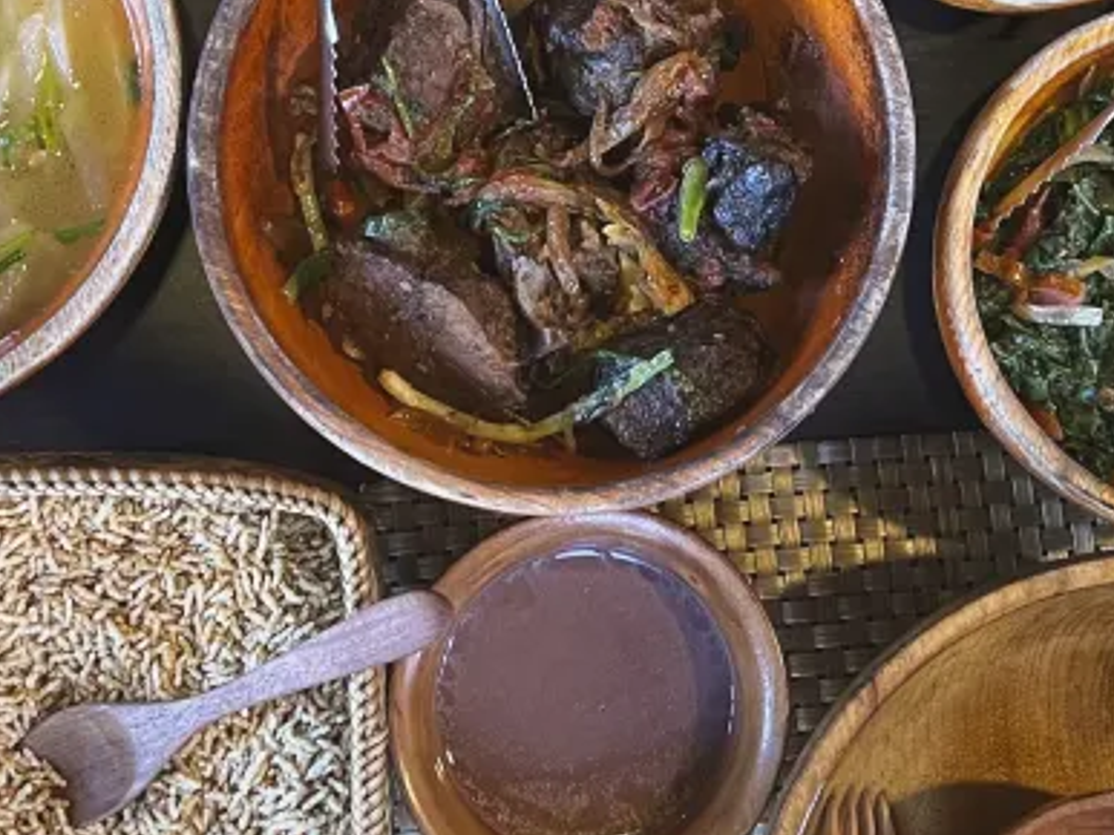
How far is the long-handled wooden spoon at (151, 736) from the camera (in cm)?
66.5
